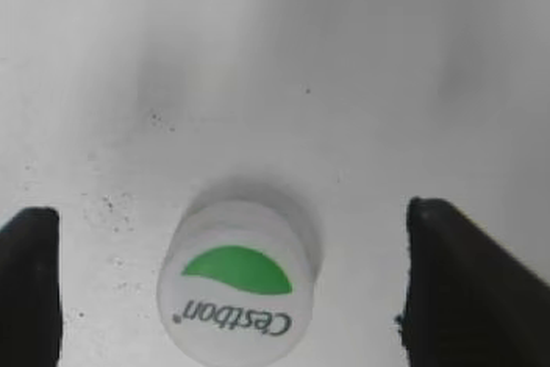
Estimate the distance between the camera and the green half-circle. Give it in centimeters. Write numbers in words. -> fifteen centimetres
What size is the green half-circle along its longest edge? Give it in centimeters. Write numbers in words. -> two centimetres
